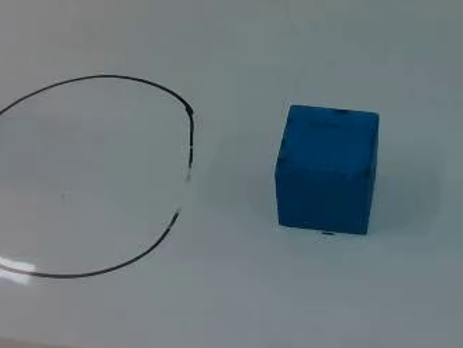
Find the true width of the blue cube. Use centimetres.
5.1 centimeters.
